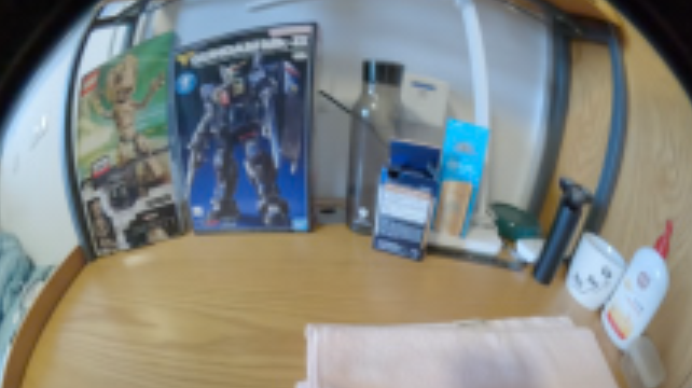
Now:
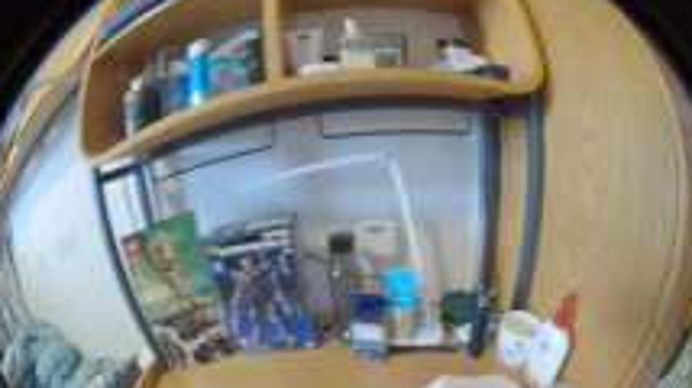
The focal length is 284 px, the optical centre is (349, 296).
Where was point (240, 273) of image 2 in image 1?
[216, 88]
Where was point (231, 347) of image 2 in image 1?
[179, 222]
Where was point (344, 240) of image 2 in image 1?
[387, 66]
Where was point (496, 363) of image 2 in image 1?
[564, 300]
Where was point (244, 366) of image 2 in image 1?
[191, 251]
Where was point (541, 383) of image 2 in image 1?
[629, 332]
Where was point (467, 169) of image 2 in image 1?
[533, 70]
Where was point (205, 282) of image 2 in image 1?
[163, 117]
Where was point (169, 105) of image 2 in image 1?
out of view
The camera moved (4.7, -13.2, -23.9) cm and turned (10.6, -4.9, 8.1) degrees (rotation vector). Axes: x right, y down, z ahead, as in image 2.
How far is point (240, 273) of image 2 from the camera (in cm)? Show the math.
Same point in image 1: (216, 88)
Lens distortion: too large to triangulate
Depth by eye ~ 53.9 cm
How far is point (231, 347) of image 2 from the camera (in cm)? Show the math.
Same point in image 1: (179, 222)
Lens distortion: too large to triangulate
Depth by eye ~ 65.9 cm
